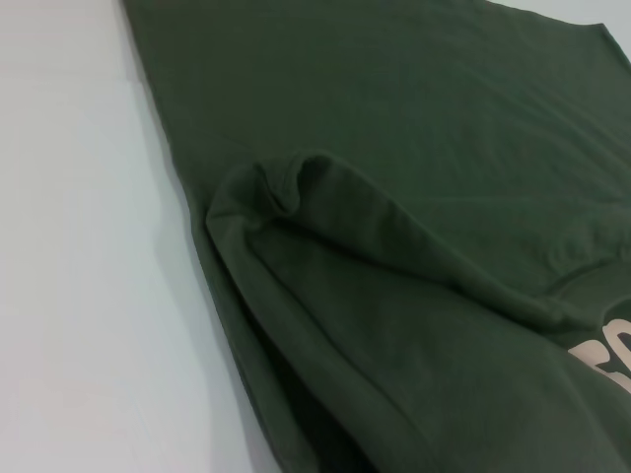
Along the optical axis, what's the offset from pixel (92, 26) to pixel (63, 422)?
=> -4.7 inches
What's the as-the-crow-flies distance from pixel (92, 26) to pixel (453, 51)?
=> 10.4 inches
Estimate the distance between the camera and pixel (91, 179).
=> 10.0 inches
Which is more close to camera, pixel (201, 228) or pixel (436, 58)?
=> pixel (201, 228)
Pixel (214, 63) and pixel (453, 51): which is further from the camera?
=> pixel (453, 51)
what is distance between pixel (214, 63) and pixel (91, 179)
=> 4.5 inches
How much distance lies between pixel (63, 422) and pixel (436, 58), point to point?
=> 13.9 inches
